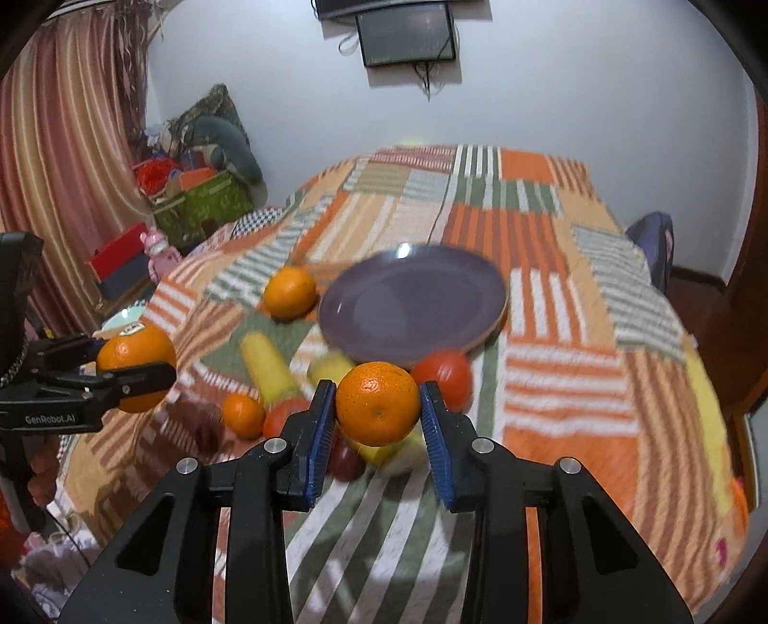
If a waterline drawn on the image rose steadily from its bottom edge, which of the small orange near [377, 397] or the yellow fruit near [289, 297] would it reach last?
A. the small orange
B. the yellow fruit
B. the yellow fruit
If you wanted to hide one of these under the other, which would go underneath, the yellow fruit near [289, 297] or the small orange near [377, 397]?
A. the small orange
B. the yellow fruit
A. the small orange
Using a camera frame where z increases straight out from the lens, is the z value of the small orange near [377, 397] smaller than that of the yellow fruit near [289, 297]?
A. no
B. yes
B. yes
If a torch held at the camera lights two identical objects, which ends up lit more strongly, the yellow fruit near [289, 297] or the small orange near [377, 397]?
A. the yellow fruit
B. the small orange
B. the small orange
